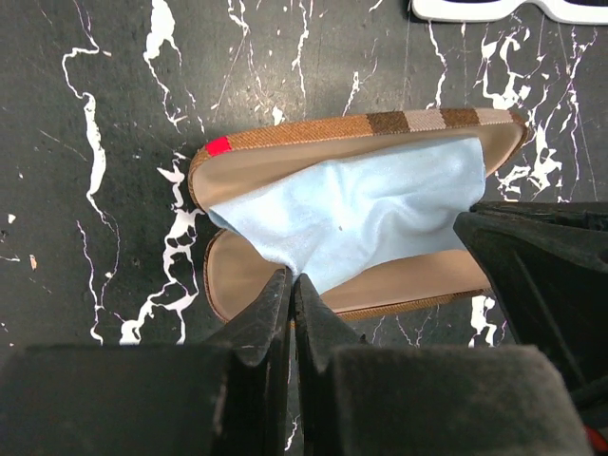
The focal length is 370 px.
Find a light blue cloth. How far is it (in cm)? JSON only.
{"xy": [340, 218], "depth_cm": 15.9}
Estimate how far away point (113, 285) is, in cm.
20.2
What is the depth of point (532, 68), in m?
0.213
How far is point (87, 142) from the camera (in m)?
0.183
